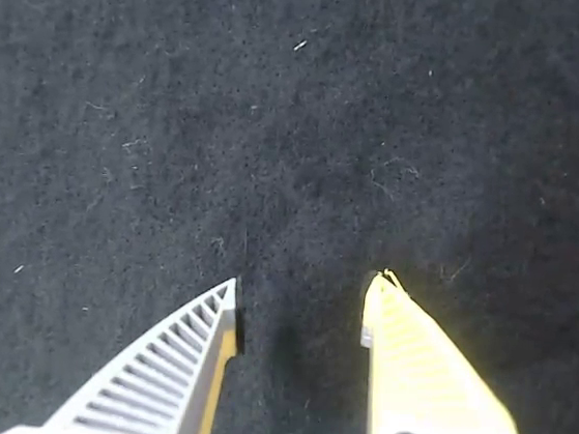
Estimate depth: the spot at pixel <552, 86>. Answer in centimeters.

I'd estimate 13.6 centimetres.

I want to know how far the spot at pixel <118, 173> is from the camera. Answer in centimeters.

Roughly 15.1 centimetres.

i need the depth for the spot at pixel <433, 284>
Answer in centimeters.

Its depth is about 13.3 centimetres.

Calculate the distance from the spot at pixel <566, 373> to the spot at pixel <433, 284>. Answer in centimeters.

approx 3.9 centimetres

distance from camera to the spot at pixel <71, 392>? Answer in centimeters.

Roughly 14.2 centimetres.

